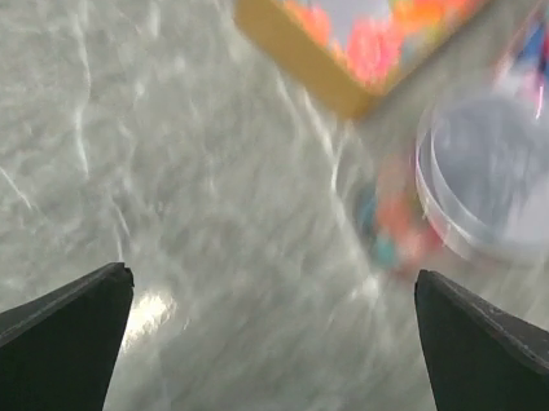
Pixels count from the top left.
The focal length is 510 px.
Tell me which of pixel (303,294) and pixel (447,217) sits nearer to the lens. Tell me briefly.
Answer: Of pixel (447,217) and pixel (303,294), the one nearer the lens is pixel (447,217).
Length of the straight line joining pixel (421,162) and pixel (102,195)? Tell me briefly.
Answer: From pixel (421,162) to pixel (102,195) it is 7.0 in.
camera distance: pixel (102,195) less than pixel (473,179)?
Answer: No.
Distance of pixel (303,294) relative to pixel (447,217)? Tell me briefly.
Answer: Taking depth into account, pixel (447,217) and pixel (303,294) are 4.3 in apart.
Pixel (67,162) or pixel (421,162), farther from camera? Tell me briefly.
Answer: In this photo, of pixel (67,162) and pixel (421,162), the more distant one is pixel (67,162).
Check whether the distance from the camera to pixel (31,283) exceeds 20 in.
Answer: No.
